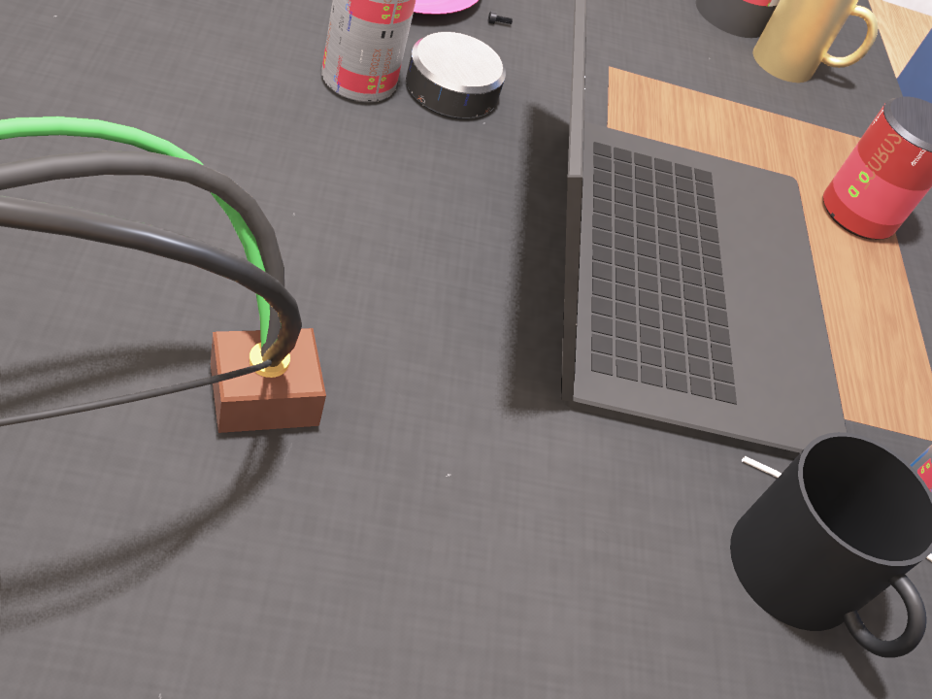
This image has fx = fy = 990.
**Work out how far the laptop seen at 689,291 is from the mug seen at 821,564. Answer in a sentence.**
The distance is about 26.8 cm.

**Ranking the laptop seen at 689,291 and the mug seen at 821,564 by distance from the camera, which comes out farther? Answer in a sentence.**
The more distant is the laptop.

**how far away is the can seen at 884,171 from the camera in this shot
Tell me briefly.**
About 84.9 cm.

**For this image, determine the depth of the spot at pixel 830,146. Tell me briefly.**
Around 98.7 cm.

**quick q: the spot at pixel 229,363 under 90 cm from the cam?**
Yes

**Work out how far the spot at pixel 626,398 is from the camera's viewpoint. Tell me briefly.**
69.6 cm.

